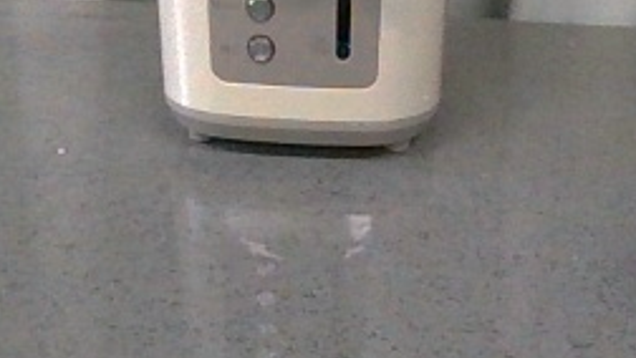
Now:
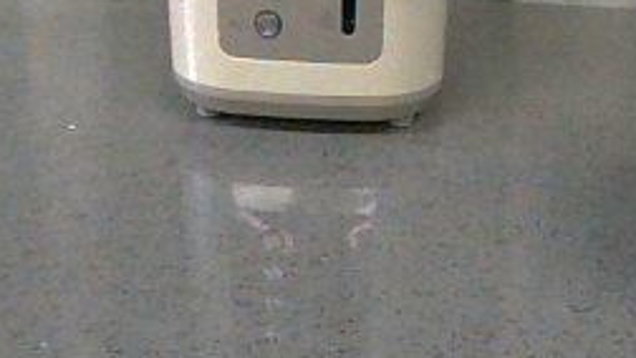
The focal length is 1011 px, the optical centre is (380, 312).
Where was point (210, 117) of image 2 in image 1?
[202, 142]
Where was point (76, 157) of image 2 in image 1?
[66, 183]
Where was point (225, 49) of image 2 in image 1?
[218, 73]
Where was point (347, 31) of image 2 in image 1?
[341, 56]
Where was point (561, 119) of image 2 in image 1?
[560, 143]
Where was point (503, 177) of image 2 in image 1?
[501, 204]
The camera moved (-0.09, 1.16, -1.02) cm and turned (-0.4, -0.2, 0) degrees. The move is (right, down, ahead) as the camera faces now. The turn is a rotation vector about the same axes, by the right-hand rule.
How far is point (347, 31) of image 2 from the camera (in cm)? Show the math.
In image 1: (341, 56)
Lens distortion: small
With the camera's turn undone = (341, 56) rotated by (0.4, 0.2, 0) degrees = (344, 49)
Shift in y = 49 - 31 = 18 px
Pixels from centre = 49 - 312 = -263 px
Depth = (focal length * move down - pixels from centre * move ahead) / shift = (1011 * 1.16 - (-263) * (-1.02)) / 18 = (1172.76 - 268.26) / 18 = 904.5 / 18 = 50.2 cm
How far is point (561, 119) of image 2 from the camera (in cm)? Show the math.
In image 1: (560, 143)
Lens distortion: small
With the camera's turn undone = (560, 143) rotated by (0.4, 0.2, 0) degrees = (564, 136)
Shift in y = 136 - 119 = 17 px
Pixels from centre = 136 - 312 = -176 px
Depth = (focal length * move down - pixels from centre * move ahead) / shift = (1011 * 1.16 - (-176) * (-1.02)) / 17 = (1172.76 - 179.52) / 17 = 993.24 / 17 = 58.4 cm
